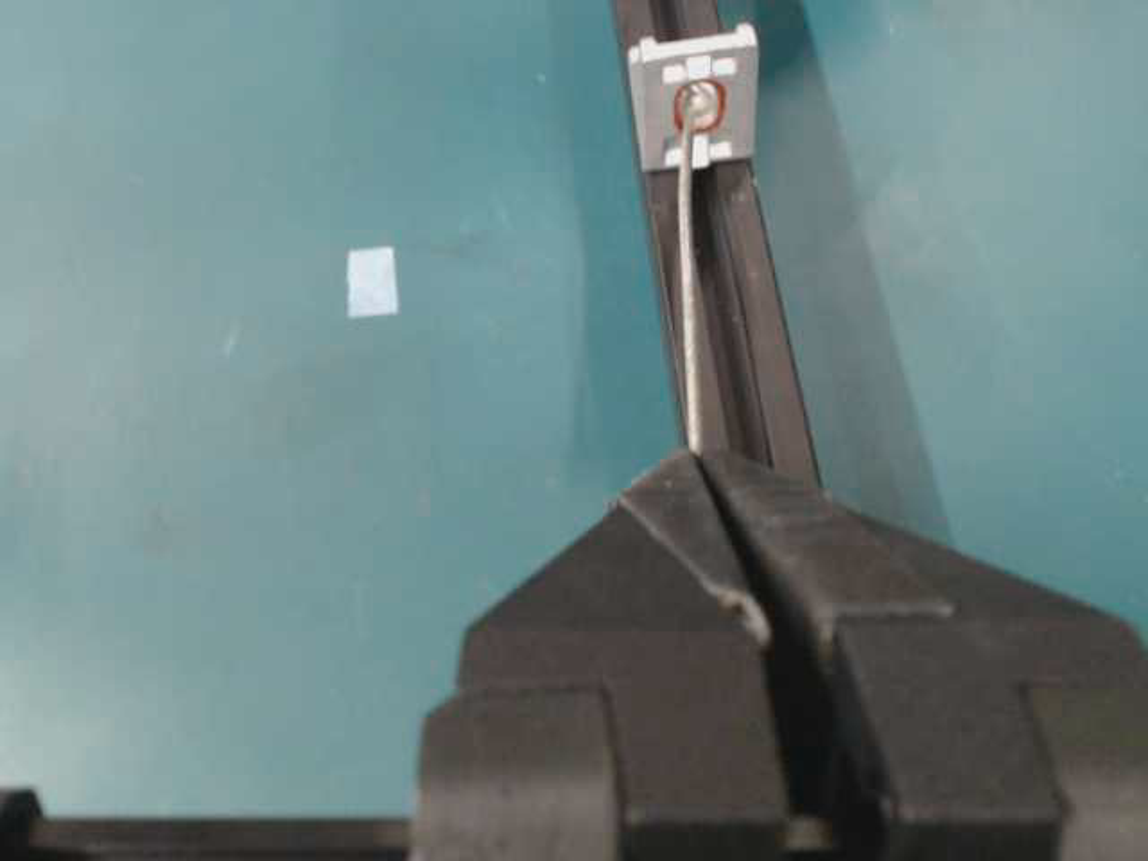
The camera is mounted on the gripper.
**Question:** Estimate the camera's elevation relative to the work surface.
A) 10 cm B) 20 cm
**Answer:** B) 20 cm

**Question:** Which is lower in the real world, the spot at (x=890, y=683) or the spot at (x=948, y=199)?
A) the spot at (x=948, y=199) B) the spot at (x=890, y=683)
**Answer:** A) the spot at (x=948, y=199)

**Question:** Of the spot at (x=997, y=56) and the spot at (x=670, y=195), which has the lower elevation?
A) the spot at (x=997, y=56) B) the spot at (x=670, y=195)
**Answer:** A) the spot at (x=997, y=56)

